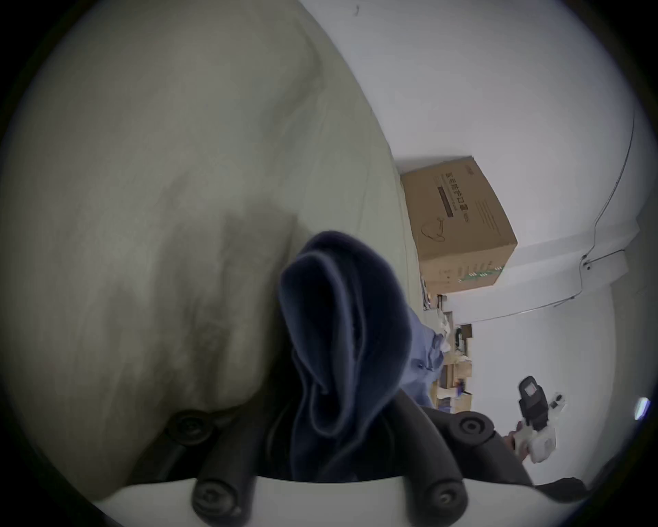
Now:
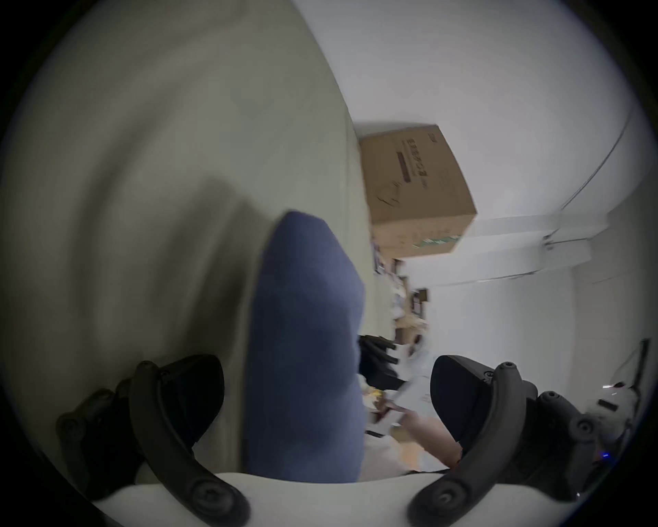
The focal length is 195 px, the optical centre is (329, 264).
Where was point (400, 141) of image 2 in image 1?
[440, 176]
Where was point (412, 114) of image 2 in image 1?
[448, 148]
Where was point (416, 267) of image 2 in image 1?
[459, 301]
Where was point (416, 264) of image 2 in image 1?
[460, 299]
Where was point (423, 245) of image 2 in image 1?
[468, 279]
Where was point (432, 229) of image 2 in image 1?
[477, 261]
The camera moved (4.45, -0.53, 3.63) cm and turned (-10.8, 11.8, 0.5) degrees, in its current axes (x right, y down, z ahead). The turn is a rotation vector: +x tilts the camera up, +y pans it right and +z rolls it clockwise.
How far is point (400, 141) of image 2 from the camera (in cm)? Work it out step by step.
In image 1: (440, 176)
Lens distortion: too large to triangulate
Depth by eye ≈ 88.4 cm
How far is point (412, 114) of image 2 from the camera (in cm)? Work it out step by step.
In image 1: (448, 148)
Lens distortion: too large to triangulate
Depth by eye ≈ 78.8 cm
